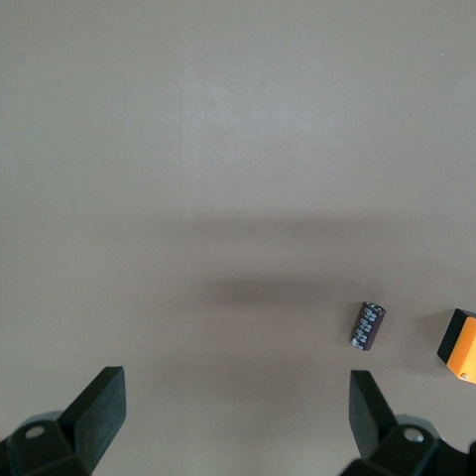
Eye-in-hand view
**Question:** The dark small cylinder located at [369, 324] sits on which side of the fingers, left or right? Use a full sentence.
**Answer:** To reach the dark small cylinder located at [369, 324], the hand has to go right.

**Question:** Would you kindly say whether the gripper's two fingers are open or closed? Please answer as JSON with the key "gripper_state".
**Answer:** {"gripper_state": "open"}

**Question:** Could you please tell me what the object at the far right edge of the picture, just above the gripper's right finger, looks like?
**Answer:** It is a block-like object with an orange side and a black side, partly cut off by the edge of the picture.

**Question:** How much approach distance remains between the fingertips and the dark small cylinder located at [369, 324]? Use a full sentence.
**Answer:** Measured along the approach axis, the fingertips are short of the dark small cylinder located at [369, 324] by 34.3 centimeters.

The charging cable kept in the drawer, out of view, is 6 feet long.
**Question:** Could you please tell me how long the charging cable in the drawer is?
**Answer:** The charging cable in the drawer is 6 feet long.

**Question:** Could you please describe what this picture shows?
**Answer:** Two black gripper fingers reach in from the bottom over a plain greyish surface, with a small dark cylinder bearing pale markings and an orange and black object lying towards the right.

